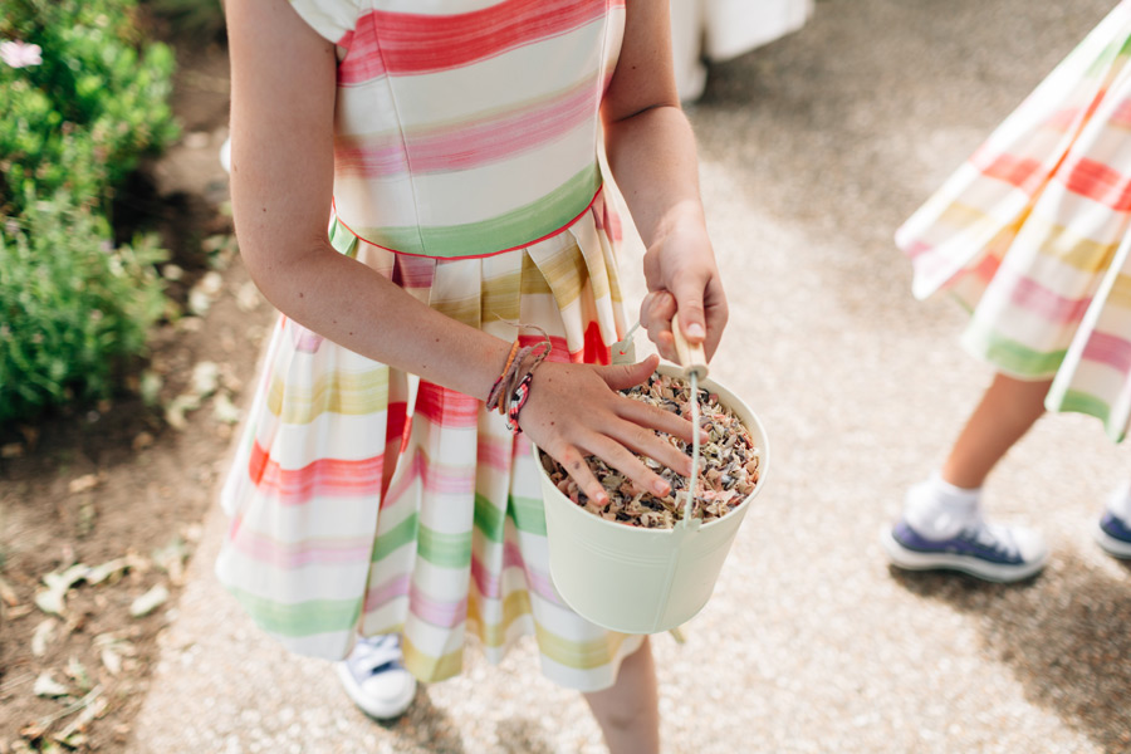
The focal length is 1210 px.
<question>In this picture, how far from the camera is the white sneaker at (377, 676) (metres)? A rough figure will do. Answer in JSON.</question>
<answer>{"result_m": 1.2}</answer>
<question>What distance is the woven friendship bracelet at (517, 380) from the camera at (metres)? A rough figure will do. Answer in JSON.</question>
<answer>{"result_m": 0.8}</answer>
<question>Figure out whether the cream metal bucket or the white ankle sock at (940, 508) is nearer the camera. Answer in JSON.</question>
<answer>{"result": "cream metal bucket"}</answer>
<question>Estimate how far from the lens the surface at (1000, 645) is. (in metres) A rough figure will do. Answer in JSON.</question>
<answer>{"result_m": 1.3}</answer>
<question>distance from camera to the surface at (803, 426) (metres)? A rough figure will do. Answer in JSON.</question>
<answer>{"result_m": 1.6}</answer>
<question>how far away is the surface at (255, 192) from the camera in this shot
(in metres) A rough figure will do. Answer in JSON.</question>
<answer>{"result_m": 0.8}</answer>
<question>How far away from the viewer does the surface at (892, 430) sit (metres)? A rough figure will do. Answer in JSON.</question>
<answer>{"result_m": 1.6}</answer>
